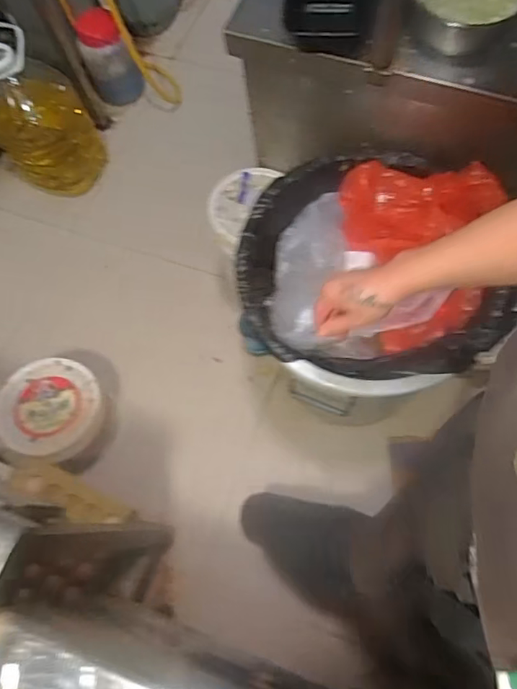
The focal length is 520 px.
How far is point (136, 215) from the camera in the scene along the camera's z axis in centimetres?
201.3

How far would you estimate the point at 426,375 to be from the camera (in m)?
0.84

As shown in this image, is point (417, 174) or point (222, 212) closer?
point (417, 174)

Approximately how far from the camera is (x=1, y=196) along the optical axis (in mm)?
1837

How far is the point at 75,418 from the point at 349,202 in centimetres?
82.7

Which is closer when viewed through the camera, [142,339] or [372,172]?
[372,172]

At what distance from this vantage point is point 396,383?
849 millimetres

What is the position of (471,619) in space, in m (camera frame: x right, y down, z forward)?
(0.183, 0.233, 0.448)

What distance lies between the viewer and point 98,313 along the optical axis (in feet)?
5.29

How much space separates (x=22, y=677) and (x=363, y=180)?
91.4 centimetres

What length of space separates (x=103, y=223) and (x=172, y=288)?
516 millimetres

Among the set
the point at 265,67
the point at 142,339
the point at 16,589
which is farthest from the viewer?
the point at 142,339

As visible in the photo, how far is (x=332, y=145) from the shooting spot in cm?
108.6

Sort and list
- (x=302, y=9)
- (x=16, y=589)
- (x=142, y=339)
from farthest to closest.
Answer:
(x=142, y=339), (x=16, y=589), (x=302, y=9)

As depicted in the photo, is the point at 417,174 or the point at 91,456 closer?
the point at 417,174

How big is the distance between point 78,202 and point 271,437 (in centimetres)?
114.8

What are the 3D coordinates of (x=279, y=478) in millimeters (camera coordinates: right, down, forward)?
(61, 360, 1447)

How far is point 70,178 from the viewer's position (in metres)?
1.76

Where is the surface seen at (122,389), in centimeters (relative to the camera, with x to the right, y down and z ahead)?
(-38.5, 12.1, 152.4)

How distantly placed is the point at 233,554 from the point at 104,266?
3.151ft

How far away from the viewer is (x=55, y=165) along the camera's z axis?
169.2cm

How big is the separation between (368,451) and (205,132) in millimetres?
1375

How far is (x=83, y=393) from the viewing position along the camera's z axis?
1331 millimetres
